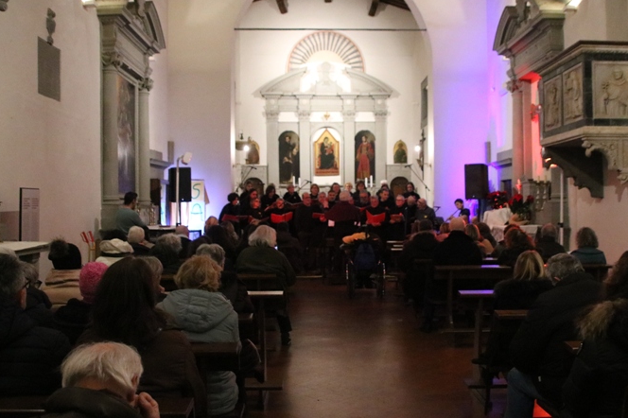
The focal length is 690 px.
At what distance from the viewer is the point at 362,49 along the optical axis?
23419 mm

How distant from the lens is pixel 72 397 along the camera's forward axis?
1764mm

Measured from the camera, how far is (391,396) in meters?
5.08

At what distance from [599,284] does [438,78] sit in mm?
13046

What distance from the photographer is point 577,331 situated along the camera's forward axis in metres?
3.50

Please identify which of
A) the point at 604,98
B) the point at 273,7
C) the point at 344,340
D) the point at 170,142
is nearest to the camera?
the point at 344,340

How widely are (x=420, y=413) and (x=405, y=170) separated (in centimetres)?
1885

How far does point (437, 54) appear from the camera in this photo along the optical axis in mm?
16187

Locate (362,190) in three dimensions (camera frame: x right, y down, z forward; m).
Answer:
(0.99, -0.38, 14.02)

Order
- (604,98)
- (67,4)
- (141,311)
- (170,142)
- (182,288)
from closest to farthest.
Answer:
(141,311) < (182,288) < (604,98) < (67,4) < (170,142)

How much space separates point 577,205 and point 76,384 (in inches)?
395

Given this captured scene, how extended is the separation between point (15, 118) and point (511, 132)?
9804mm

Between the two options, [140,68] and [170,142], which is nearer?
[140,68]

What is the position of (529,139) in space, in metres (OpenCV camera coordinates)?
(4.19, -1.35, 13.25)

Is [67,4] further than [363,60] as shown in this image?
No

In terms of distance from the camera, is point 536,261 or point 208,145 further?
point 208,145

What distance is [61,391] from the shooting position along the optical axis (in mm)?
1785

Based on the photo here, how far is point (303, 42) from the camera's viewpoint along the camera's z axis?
23.5 m

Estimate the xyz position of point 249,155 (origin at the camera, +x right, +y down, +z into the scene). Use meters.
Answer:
(-2.14, -1.78, 23.01)

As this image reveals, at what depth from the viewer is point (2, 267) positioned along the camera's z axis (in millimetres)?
2956

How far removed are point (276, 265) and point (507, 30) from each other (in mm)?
8591

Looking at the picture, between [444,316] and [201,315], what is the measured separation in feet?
15.8

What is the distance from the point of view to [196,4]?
16155 mm
